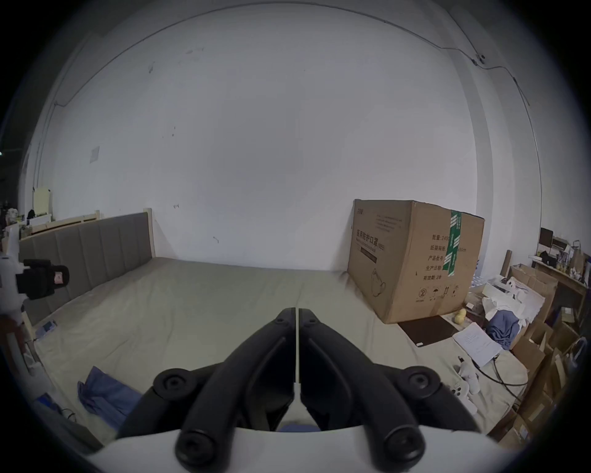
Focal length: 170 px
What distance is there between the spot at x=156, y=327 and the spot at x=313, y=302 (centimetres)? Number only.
67.1
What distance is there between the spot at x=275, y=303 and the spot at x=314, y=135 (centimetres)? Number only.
101.2
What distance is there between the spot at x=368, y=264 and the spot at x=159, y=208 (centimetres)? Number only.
147.7
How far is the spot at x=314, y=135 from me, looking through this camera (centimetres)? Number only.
101.4
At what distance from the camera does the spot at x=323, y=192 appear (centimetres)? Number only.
109.7
